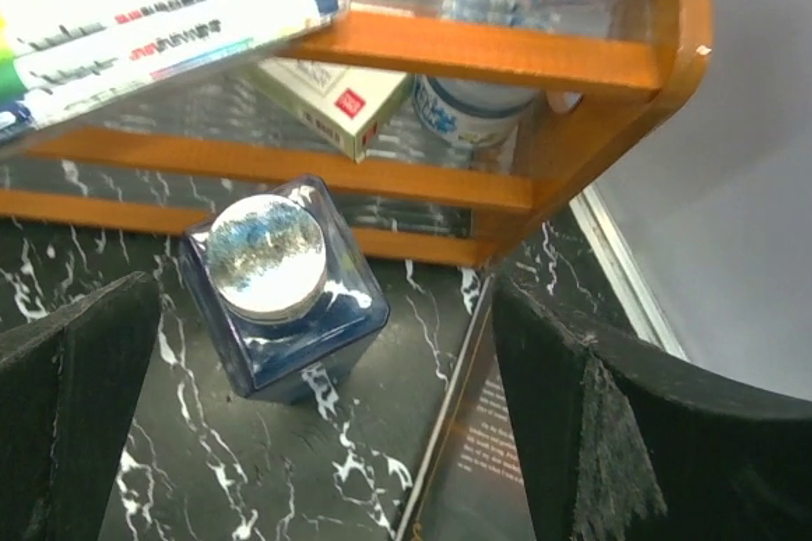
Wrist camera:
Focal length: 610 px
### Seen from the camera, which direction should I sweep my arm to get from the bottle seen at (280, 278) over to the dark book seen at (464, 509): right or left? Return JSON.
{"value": "right"}

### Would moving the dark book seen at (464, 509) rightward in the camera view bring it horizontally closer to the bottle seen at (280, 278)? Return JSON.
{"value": "no"}

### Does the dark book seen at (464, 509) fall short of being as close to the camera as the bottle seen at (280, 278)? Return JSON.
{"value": "yes"}

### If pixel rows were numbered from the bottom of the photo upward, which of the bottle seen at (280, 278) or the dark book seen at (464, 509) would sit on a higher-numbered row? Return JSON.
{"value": "the bottle"}

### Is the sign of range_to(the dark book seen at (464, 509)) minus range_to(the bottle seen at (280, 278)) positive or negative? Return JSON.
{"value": "positive"}

